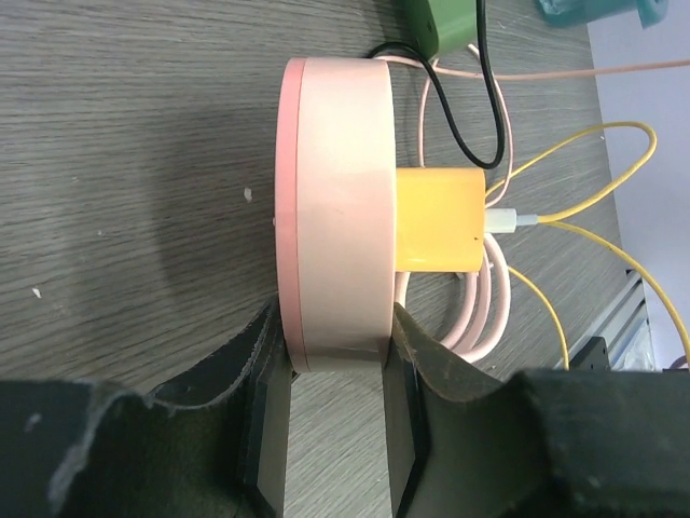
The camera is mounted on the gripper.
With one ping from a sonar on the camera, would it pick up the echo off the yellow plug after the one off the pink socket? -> Yes
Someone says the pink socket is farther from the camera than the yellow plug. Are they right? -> No
